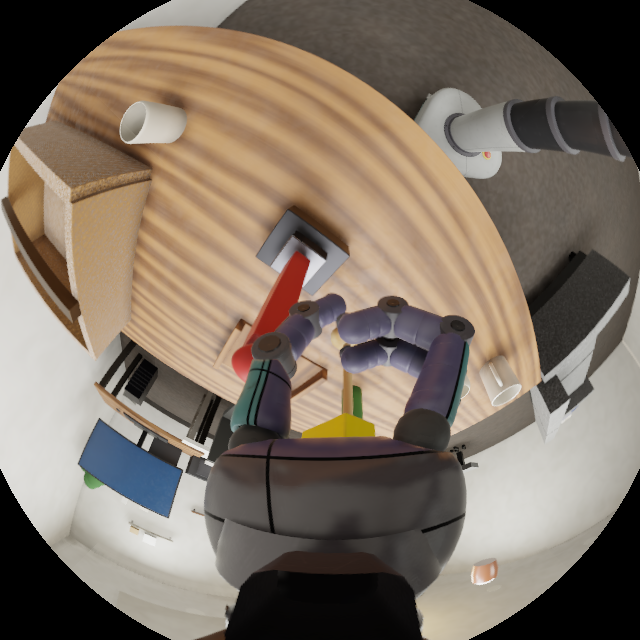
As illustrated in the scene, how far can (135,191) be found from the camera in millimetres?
225

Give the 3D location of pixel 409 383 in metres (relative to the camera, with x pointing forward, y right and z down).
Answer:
(0.530, 0.245, 0.174)

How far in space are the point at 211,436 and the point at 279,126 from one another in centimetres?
426.1

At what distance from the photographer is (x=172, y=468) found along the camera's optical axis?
1307 millimetres

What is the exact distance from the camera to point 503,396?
16.67 inches

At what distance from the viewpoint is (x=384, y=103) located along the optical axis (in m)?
0.177

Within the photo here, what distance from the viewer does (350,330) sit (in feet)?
0.208

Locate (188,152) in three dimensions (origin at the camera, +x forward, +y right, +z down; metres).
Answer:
(0.227, -0.219, -0.279)

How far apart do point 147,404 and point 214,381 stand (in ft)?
12.127

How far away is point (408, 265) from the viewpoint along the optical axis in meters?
0.333

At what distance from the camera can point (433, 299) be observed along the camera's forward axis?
368mm

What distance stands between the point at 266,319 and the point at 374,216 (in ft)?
0.801

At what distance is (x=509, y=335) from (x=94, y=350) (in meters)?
1.071

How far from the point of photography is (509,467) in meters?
2.597

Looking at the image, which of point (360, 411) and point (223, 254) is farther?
point (360, 411)

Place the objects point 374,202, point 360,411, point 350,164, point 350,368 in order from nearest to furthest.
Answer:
1. point 350,368
2. point 350,164
3. point 374,202
4. point 360,411

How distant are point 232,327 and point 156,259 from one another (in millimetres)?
238

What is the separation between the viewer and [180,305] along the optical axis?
0.426 metres

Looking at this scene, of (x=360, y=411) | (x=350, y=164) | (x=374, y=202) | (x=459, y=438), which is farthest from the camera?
(x=459, y=438)

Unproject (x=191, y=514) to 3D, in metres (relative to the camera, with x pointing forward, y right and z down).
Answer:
(1.957, -2.100, 3.178)

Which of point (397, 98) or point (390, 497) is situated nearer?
point (390, 497)

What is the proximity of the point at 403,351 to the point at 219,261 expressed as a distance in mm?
377

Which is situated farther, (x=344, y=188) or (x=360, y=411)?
(x=360, y=411)
